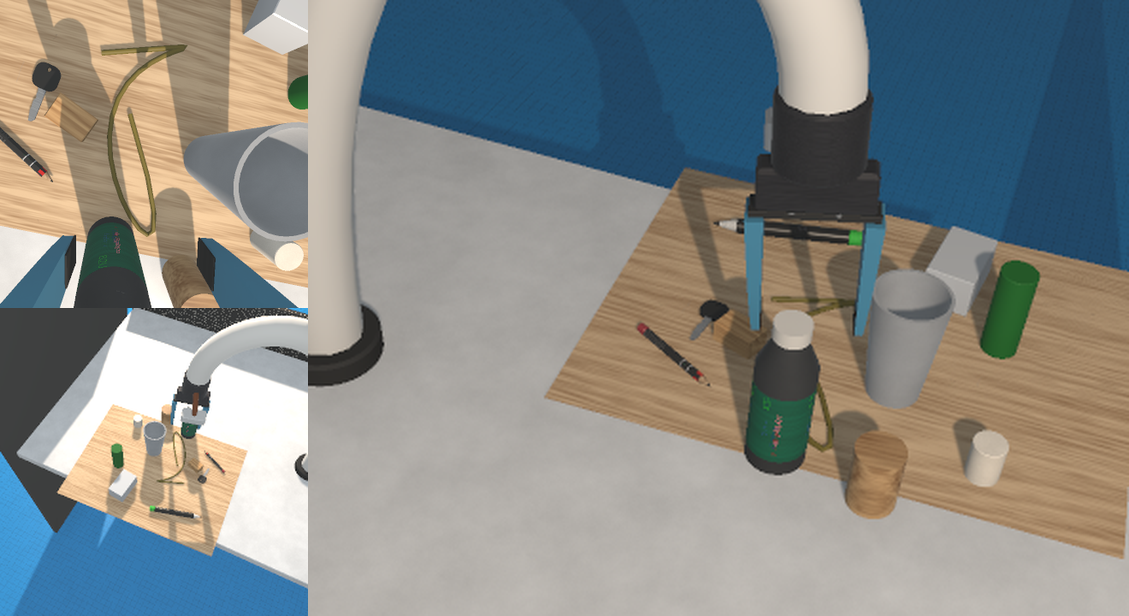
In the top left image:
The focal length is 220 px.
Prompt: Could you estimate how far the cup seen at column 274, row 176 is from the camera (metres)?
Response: ~0.182 m

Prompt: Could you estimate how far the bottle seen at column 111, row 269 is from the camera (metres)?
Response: ~0.137 m

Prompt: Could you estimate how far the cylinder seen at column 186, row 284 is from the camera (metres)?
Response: ~0.199 m

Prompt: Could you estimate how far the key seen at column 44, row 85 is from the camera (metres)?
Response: ~0.190 m

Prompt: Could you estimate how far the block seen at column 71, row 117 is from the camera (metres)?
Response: ~0.181 m

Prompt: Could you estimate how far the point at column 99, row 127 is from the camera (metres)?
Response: ~0.208 m

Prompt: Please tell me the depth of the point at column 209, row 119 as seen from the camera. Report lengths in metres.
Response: ~0.232 m

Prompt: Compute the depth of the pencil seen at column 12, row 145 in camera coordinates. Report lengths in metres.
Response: ~0.184 m

